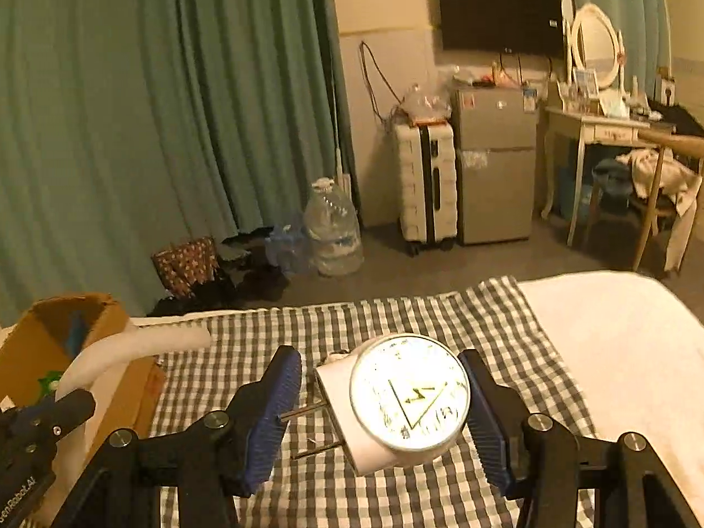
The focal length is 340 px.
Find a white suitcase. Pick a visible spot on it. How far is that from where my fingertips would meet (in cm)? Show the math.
Where the fingertips would meet: pixel (382, 358), depth ≈ 12.9 cm
White suitcase: pixel (427, 154), depth ≈ 143.3 cm
Forward = object depth - fingertip depth = 143.3 - 12.9 = 130.4 cm
Right of the fingertips ≈ 20.6 cm
Down from the fingertips ≈ -51.6 cm
Total distance = √(forward² + right² + down²) = √(130.4² + 20.6² + (-51.6)²) = 141.7 cm
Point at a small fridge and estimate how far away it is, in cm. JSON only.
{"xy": [494, 121], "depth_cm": 137.2}
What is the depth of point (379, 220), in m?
2.027
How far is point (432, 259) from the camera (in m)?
1.646
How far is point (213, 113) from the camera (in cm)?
166.1
